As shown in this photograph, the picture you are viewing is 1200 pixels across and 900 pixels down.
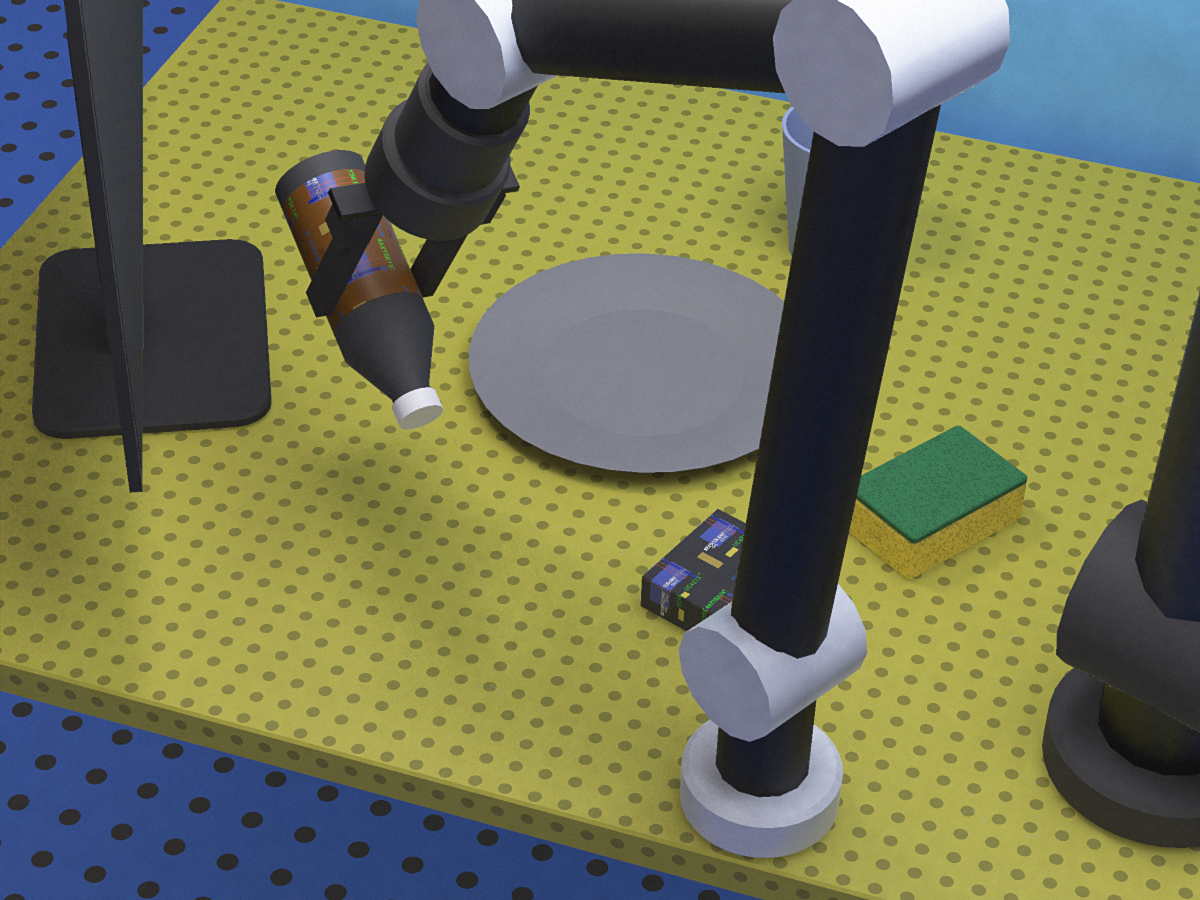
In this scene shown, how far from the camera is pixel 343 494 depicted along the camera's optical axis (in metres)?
1.755

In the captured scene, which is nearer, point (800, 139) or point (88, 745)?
point (800, 139)

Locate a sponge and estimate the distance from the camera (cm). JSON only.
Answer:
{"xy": [936, 501], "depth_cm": 170.3}

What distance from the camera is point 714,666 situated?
1443mm

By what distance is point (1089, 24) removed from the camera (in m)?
2.047

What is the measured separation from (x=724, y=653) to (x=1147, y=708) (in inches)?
10.50

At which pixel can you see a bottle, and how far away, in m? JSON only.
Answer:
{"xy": [373, 295], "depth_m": 1.598}

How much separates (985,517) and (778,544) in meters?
0.388

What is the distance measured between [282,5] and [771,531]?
3.468ft

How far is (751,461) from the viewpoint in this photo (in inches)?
70.49

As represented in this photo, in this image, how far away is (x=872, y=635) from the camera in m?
1.660

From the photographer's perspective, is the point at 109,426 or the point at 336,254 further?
the point at 109,426

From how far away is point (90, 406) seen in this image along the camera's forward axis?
1805mm

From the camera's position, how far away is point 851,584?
169.7 centimetres

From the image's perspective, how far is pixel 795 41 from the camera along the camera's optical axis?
3.786ft

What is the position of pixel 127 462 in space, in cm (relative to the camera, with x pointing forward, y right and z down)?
(155.7, -29.2, 0.8)

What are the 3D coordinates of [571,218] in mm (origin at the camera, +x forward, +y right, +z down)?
(2010, -23, -184)

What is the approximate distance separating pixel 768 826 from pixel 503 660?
23.3 cm

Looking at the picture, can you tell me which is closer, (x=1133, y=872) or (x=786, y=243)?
(x=1133, y=872)
